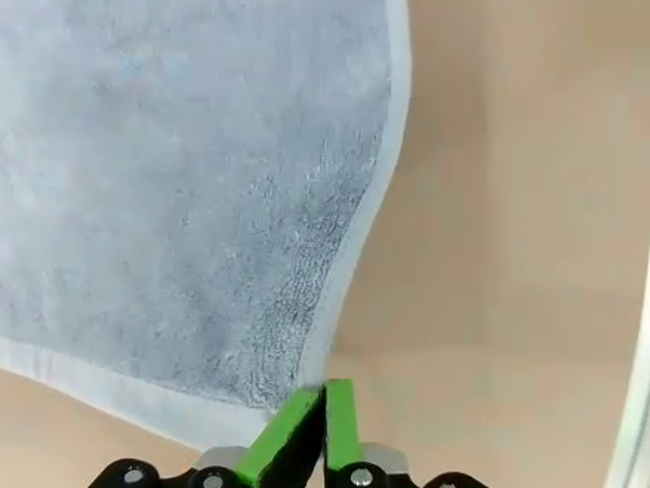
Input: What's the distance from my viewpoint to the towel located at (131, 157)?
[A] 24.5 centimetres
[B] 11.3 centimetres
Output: A
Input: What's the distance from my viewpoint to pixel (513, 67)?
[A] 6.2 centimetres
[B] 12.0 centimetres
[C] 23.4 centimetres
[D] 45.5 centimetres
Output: C
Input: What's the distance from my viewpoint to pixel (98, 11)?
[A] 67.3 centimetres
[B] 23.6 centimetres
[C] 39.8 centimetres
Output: B
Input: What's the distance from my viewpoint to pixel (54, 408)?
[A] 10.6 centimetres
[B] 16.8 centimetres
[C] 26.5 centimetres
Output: C
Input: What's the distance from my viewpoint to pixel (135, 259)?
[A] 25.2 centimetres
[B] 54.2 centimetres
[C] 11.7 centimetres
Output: A
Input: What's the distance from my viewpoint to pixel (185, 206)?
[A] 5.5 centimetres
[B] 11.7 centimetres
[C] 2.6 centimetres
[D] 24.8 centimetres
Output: D
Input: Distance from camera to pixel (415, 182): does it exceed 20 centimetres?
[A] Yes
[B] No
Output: A
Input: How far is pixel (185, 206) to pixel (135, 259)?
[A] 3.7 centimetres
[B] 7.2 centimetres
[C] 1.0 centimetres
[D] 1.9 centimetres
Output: A
